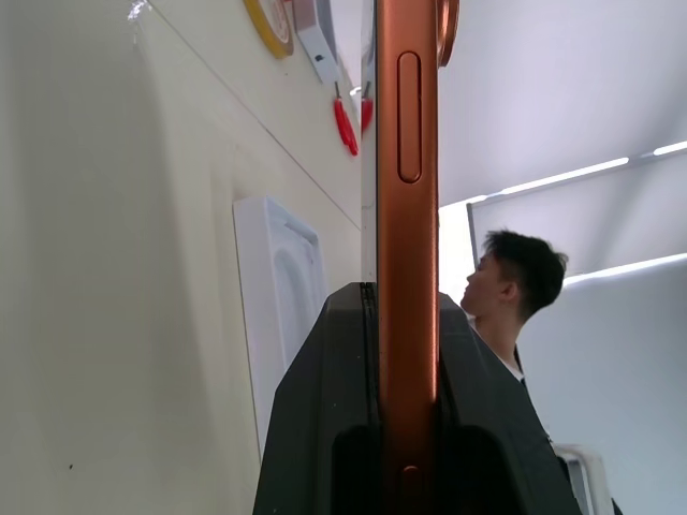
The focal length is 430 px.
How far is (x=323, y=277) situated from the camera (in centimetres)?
36.7

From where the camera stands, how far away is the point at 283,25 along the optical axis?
463 millimetres

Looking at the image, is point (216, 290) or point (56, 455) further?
point (216, 290)

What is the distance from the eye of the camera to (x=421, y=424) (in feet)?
0.20

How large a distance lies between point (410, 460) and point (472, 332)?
0.03m

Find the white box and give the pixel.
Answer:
(281, 311)

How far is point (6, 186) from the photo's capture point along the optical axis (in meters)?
0.12

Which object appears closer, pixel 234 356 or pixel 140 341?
pixel 140 341

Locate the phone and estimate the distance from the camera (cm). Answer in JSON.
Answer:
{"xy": [408, 215], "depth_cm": 6.3}

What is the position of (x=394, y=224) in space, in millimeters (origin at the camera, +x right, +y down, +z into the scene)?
(7, -5, 63)

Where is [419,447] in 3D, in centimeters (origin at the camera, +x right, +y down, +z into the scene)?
(1.1, 2.8, 6.2)

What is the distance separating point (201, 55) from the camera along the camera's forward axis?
0.846 ft

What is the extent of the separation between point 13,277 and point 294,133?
32.3cm

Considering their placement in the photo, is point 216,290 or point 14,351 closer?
point 14,351

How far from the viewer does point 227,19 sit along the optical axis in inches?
12.24

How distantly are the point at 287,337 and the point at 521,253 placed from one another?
738 millimetres

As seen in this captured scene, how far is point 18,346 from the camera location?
0.11 m

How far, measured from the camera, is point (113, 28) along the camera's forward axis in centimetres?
18.3

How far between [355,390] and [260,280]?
0.641 feet

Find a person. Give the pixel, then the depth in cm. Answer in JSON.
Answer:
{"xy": [515, 283], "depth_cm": 88.2}
